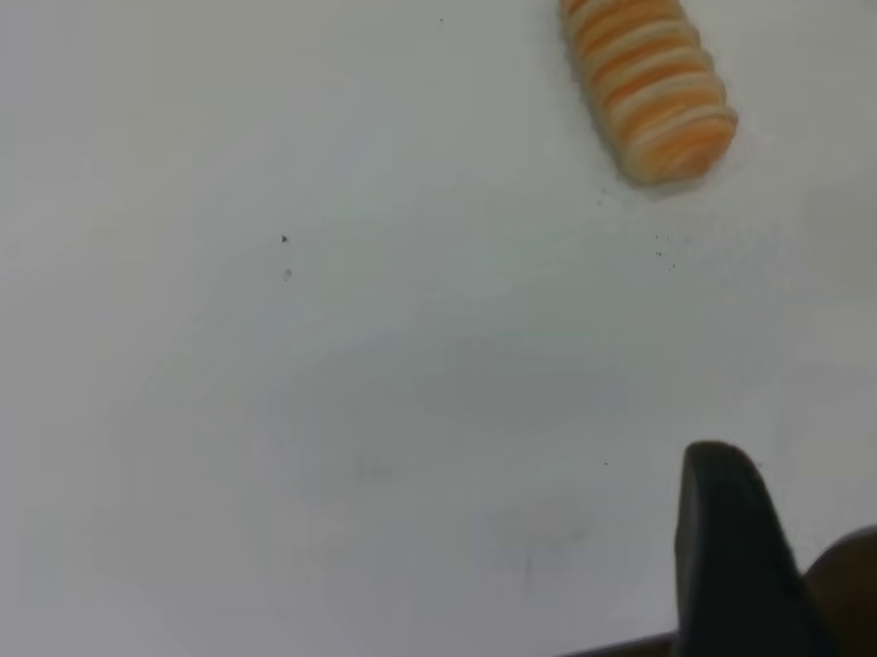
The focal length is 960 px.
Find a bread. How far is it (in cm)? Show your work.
Location: (647, 63)
Opposite edges: (585, 92), (700, 39)
Span in the image = √((700 − 585)² + (92 − 39)²) = 127 px
Physical span ≈ 6.3 cm
Distance = focal length × physical span ÷ span in the image = 960 × 6.3 ÷ 127 = 47.6 cm
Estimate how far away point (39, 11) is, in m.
0.586
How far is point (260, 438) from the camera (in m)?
0.460
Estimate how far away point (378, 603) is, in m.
0.423
